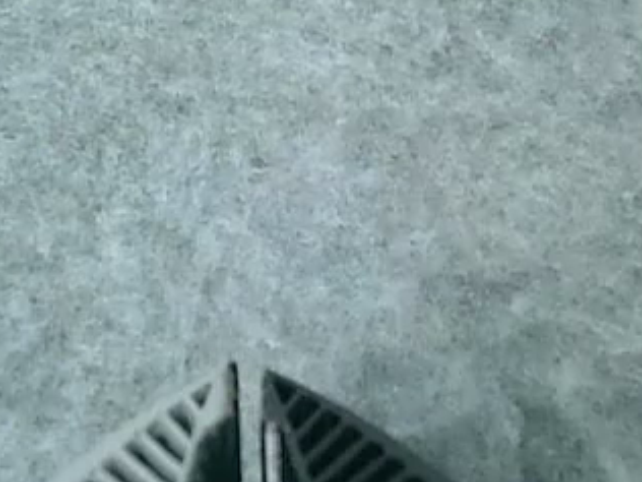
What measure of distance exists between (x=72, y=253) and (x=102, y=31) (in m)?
0.06

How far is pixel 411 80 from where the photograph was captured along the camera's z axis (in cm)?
21.6

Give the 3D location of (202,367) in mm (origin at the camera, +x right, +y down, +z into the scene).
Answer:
(-23, 25, 181)

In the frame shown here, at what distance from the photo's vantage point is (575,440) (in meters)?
0.19

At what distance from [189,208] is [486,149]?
7.1 cm

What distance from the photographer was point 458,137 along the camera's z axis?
0.692 ft

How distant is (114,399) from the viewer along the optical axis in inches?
6.94

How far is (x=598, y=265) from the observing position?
204mm

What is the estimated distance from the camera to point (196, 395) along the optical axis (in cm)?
12.1

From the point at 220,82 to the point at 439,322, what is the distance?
0.07 metres

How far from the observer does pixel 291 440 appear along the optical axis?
116mm

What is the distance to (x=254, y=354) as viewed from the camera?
18.4 centimetres

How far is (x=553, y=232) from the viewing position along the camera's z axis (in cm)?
20.6

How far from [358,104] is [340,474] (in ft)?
0.39

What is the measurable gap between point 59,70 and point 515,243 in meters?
0.11

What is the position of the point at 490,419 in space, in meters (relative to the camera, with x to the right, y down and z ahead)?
(0.035, 0.036, 0.185)

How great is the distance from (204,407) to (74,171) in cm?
9.2

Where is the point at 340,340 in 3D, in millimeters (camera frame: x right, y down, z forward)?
(4, 20, 188)
